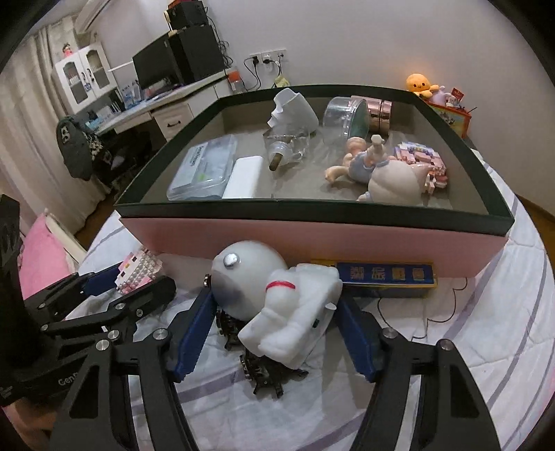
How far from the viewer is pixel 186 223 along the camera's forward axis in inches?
4.84

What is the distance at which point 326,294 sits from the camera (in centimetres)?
8.4

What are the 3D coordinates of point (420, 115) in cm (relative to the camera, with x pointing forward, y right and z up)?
(17.8, 17.4, 14.5)

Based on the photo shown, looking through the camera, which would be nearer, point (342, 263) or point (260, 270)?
point (260, 270)

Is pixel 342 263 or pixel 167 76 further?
pixel 167 76

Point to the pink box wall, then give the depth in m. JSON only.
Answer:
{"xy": [346, 243], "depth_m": 0.104}

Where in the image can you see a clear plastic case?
(204, 170)

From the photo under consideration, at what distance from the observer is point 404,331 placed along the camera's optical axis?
0.097 m

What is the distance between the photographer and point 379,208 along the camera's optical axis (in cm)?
8.3

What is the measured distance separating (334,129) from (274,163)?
6.6 centimetres

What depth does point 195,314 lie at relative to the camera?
0.286 ft

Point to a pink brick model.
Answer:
[419,160]

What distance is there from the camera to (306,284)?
0.087 metres

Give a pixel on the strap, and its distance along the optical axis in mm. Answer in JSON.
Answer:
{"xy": [264, 371], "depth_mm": 96}

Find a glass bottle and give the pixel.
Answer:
[287,145]

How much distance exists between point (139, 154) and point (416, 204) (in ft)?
6.277

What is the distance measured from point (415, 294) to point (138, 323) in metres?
0.190

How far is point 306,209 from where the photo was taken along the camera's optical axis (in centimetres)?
9.4

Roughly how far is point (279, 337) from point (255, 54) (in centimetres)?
145.8

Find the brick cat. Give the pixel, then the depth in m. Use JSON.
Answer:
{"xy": [138, 271], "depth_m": 0.130}

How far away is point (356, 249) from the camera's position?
106mm

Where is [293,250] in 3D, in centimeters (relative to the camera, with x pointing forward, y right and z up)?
(12.0, 1.2, -0.7)

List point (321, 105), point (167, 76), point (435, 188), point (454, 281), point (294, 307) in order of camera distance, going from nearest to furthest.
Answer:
1. point (294, 307)
2. point (454, 281)
3. point (435, 188)
4. point (321, 105)
5. point (167, 76)
